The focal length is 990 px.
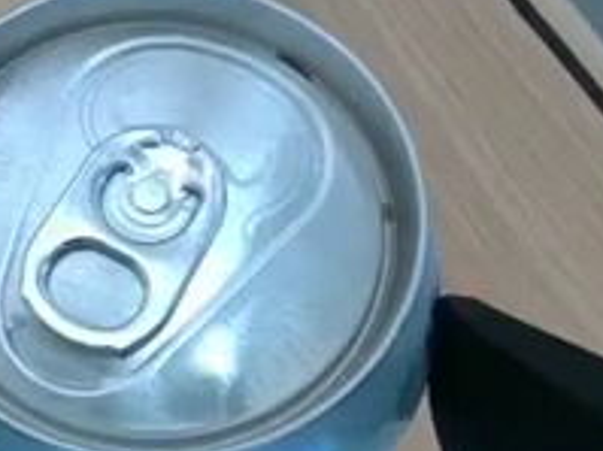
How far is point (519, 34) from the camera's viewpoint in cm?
27.0

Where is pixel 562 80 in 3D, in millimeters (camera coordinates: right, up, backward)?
(64, 37, -268)

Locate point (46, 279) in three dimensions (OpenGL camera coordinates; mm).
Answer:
(-25, -5, -95)

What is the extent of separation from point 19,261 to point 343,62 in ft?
0.130

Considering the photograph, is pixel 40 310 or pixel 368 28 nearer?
pixel 40 310

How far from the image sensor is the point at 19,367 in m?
0.092

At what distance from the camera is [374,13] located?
0.263 meters

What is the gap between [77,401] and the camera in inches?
3.60

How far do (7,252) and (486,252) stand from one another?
0.551 feet

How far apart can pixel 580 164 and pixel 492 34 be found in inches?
1.56

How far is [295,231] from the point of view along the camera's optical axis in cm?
10.1

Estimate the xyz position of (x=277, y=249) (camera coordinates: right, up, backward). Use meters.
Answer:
(-0.003, -0.002, -0.100)

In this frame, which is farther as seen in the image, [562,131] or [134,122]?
[562,131]

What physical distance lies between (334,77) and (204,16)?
15mm

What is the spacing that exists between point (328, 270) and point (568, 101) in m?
0.181

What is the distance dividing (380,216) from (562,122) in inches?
6.77

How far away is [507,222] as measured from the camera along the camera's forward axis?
252 millimetres

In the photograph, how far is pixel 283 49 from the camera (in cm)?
10.7

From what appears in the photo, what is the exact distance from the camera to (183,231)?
98 millimetres

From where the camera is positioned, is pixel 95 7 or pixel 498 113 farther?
pixel 498 113

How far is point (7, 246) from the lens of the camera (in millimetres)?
96
